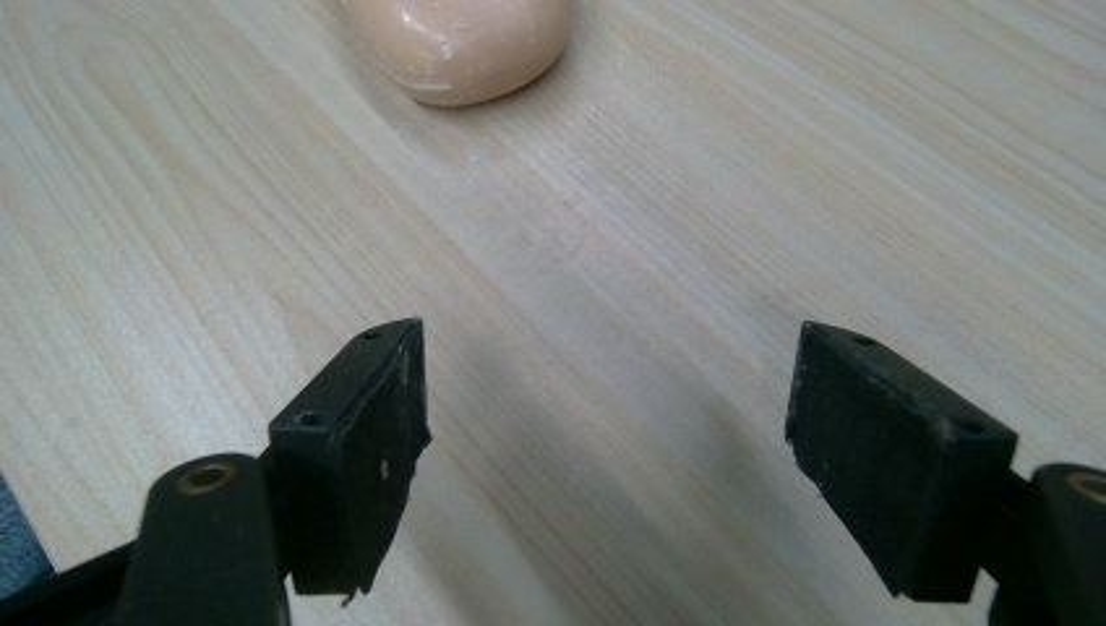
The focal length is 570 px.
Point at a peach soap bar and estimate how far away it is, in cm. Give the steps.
Location: (457, 45)
Edge pixels: (374, 53), (559, 53)
Size in pixels = 559 - 374 = 185 px
Physical size ≈ 4.6 cm
Distance from the camera = focal length * physical size / size in pixels = 570 * 4.6 / 185 = 14.2 cm
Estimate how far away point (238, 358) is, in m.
0.132
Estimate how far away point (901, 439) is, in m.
0.069
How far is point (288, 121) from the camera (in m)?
0.153
